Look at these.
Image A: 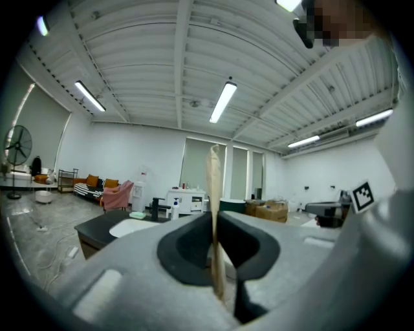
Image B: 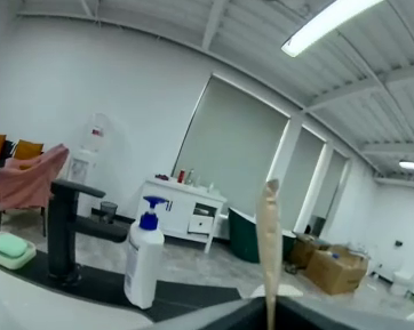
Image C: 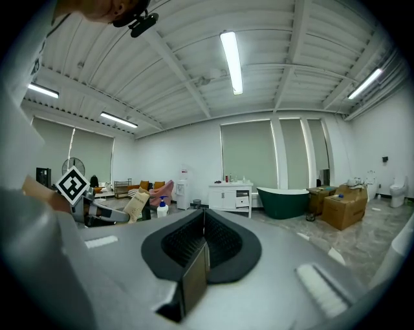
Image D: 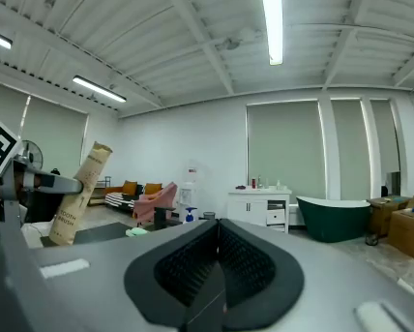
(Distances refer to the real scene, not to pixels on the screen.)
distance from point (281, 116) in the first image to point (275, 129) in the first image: 65 cm
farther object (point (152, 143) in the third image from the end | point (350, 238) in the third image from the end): Point (350, 238) in the third image from the end
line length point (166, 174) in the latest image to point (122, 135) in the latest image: 219 cm
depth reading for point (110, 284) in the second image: 30 cm
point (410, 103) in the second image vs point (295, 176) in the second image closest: Point (410, 103) in the second image
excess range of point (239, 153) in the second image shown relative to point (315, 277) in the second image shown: 114 cm
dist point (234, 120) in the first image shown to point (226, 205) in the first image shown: 242 cm
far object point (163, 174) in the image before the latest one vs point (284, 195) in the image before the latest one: Point (163, 174) in the image before the latest one
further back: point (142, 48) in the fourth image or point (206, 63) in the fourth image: Point (206, 63) in the fourth image
